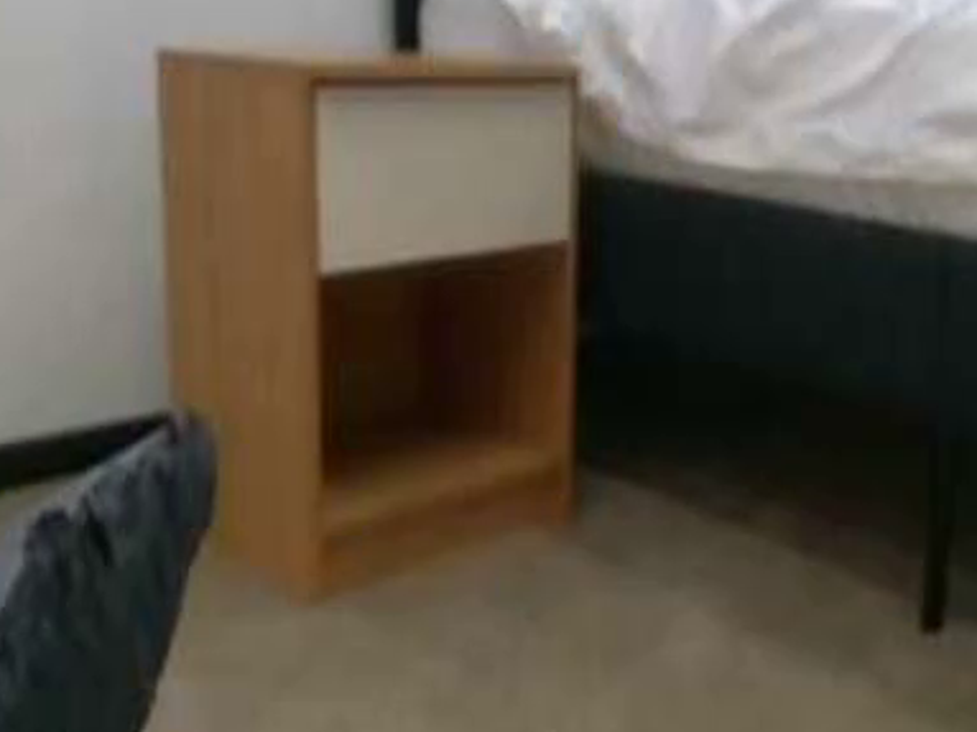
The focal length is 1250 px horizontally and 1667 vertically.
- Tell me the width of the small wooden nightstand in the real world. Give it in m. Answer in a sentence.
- It's about 0.48 metres across.
